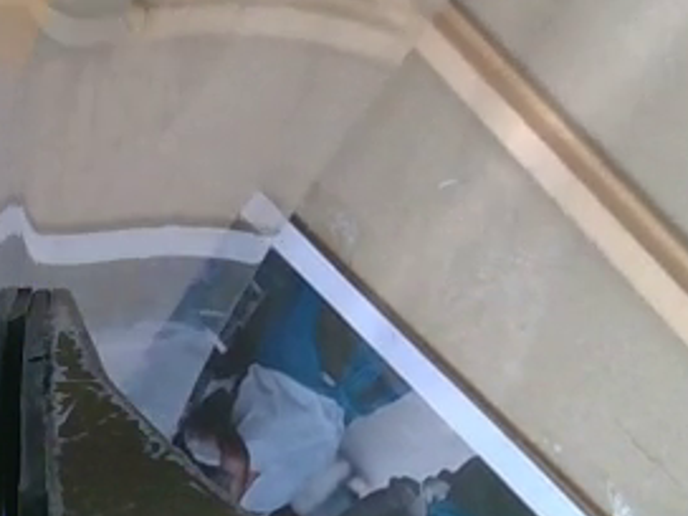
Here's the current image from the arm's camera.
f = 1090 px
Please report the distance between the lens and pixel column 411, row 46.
about 20.9 in
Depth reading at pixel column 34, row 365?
about 4.2 in
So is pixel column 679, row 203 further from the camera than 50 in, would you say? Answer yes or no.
no
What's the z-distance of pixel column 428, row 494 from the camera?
about 21.1 in
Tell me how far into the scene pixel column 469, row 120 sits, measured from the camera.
about 20.5 in
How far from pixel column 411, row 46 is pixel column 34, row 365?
about 17.3 in
